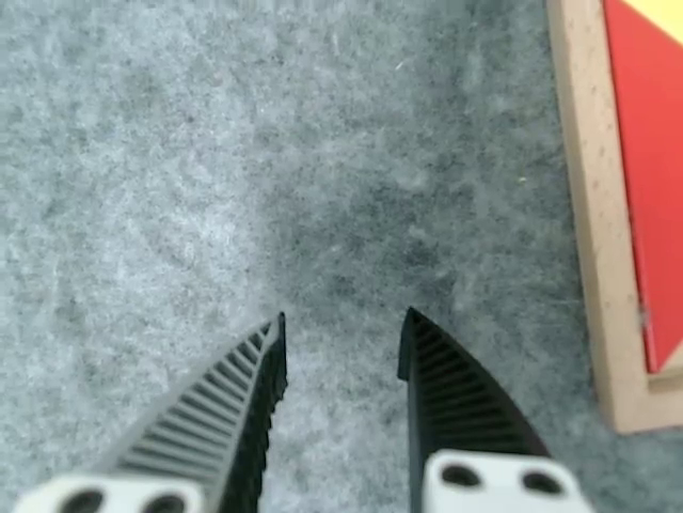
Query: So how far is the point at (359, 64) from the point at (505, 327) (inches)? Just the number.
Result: 3.2
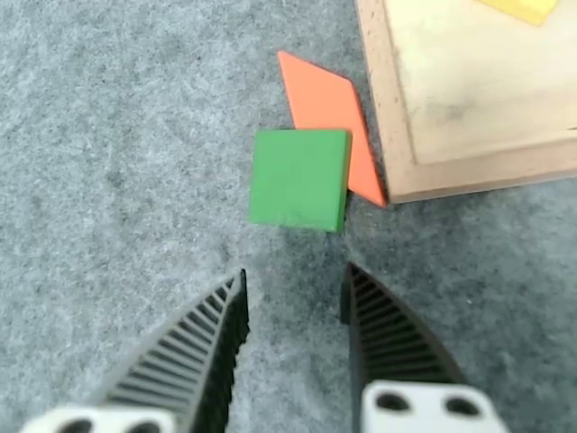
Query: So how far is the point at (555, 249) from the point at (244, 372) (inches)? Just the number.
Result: 4.3
